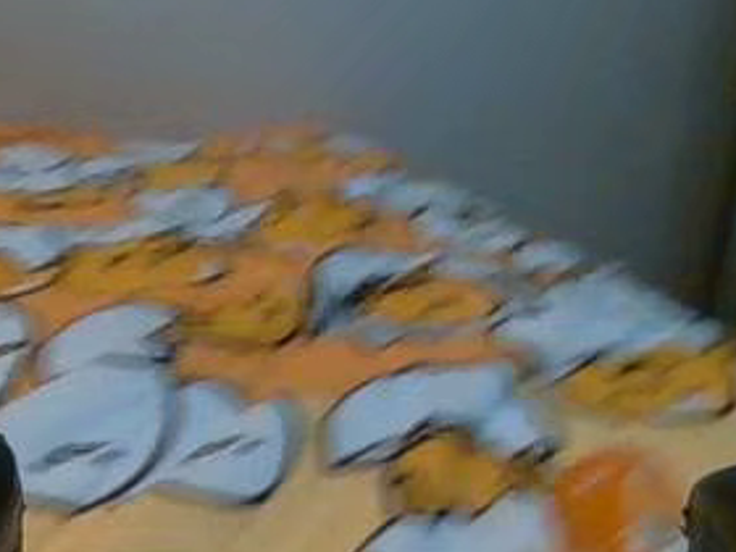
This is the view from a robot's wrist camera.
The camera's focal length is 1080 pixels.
[INFO] the spot at (x=400, y=519) vs the spot at (x=563, y=350) closest: the spot at (x=400, y=519)
[INFO] point-to-point distance the spot at (x=264, y=403)–the spot at (x=461, y=230): 0.392 m
[INFO] camera-to-spot at (x=264, y=403) distance: 0.580 m
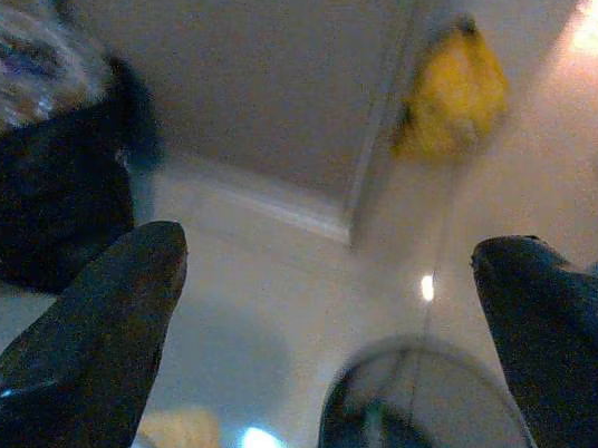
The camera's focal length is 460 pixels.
[INFO] the spot at (x=540, y=264) vs the spot at (x=472, y=64) closest: the spot at (x=540, y=264)
[INFO] point-to-point distance the spot at (x=405, y=90)–the spot at (x=472, y=64): 0.382 m
[INFO] camera-to-spot at (x=412, y=15) distance: 0.633 m
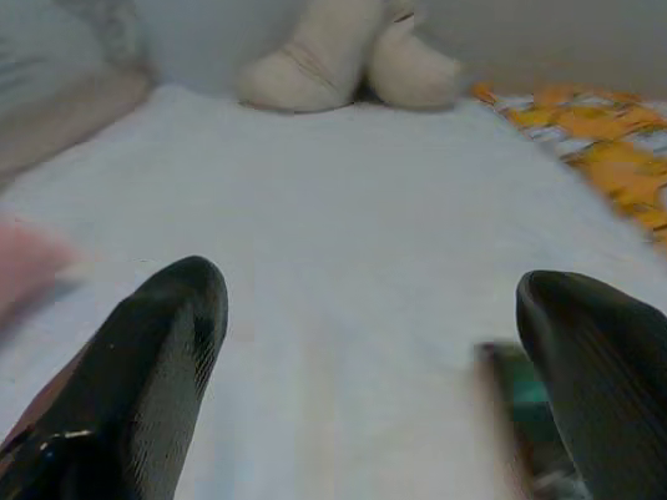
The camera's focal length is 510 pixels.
[INFO] the spot at (x=264, y=222) vs the spot at (x=397, y=475) closest: the spot at (x=397, y=475)
[INFO] point-to-point distance the spot at (x=334, y=378)–the spot at (x=397, y=475): 0.084 m
[INFO] camera-to-spot at (x=382, y=233) distance: 0.556 m
